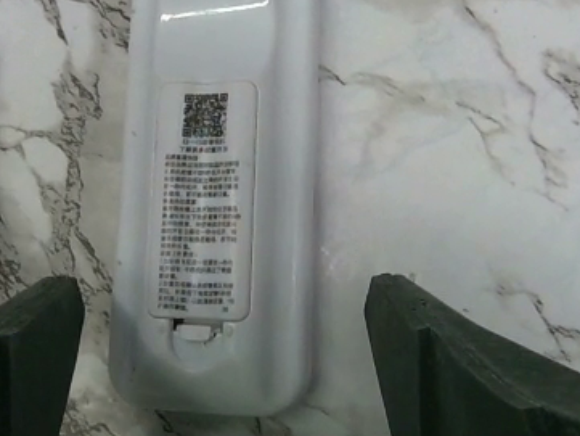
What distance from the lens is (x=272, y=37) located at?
15.0cm

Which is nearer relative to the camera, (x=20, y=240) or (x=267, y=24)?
(x=267, y=24)

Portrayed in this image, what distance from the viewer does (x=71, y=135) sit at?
17.7cm

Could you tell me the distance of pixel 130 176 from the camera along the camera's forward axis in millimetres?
153

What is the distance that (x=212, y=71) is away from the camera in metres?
0.150

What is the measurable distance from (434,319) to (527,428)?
0.137 ft

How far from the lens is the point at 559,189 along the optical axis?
15.8 cm

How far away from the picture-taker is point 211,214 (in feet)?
0.476

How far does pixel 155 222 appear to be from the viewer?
0.481ft

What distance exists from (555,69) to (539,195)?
32 millimetres

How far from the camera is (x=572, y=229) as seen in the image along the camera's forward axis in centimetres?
15.7

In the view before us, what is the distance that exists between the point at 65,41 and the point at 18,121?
0.027 metres

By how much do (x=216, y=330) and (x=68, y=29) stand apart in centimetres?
10.2

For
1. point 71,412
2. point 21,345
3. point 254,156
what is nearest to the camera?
point 21,345

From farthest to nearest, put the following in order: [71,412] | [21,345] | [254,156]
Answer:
1. [71,412]
2. [254,156]
3. [21,345]

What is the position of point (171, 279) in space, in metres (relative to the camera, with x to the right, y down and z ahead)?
(-0.028, 0.014, 0.145)

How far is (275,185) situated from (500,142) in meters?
0.059

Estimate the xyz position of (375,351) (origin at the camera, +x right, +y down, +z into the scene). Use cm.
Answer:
(2.0, 3.1, 15.1)

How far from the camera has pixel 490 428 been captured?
7.9 cm

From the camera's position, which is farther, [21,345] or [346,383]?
[346,383]

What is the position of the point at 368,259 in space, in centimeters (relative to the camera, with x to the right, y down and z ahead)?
(2.0, 1.1, 16.2)

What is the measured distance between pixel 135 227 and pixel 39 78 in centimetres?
6.4
